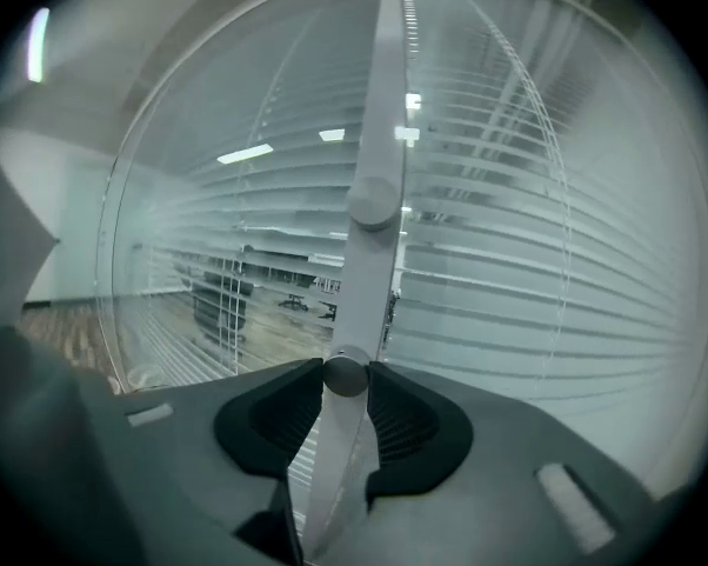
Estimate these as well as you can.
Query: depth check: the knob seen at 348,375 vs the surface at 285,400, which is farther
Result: the knob seen at 348,375
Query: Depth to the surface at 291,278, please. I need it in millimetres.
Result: around 161 millimetres
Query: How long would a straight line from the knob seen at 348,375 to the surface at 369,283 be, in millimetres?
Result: around 61 millimetres
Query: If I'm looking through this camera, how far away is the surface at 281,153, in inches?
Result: around 6.2 inches
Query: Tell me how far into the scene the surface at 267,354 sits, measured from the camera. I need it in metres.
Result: around 0.178 metres
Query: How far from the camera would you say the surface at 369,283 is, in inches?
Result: around 4.5 inches
